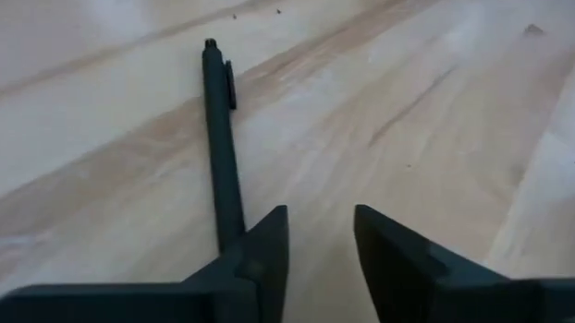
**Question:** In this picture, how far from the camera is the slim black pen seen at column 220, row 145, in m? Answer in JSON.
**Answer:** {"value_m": 0.104}

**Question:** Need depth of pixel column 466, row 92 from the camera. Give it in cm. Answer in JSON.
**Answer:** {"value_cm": 14.0}

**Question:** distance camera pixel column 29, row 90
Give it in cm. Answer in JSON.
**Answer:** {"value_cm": 10.9}

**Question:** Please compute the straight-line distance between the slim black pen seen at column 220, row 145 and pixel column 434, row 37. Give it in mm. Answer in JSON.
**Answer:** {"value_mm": 130}

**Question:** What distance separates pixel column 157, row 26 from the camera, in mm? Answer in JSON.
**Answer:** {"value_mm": 135}

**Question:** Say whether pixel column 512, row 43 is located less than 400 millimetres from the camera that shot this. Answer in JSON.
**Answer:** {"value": true}

